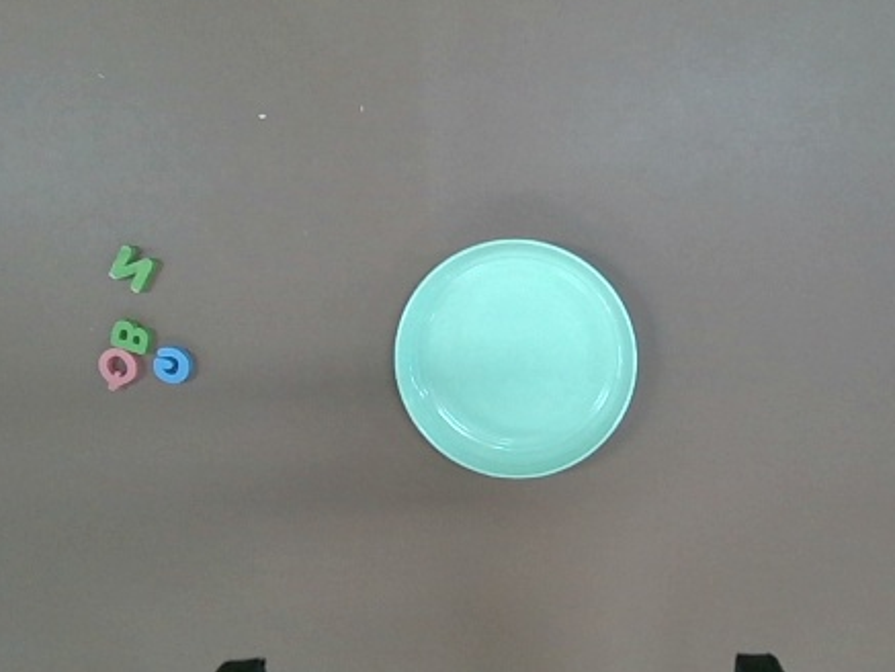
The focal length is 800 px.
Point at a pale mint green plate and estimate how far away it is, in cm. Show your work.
Pixel: (515, 343)
Opposite edges: (396, 358), (635, 358)
Apparent span = 635 - 396 = 239 px
Real span ≈ 19.6 cm
Depth = focal length * real span / apparent span = 800 * 19.6 / 239 = 65.6 cm
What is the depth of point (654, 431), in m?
0.680
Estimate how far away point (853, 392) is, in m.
0.668
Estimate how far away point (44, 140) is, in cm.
64.8
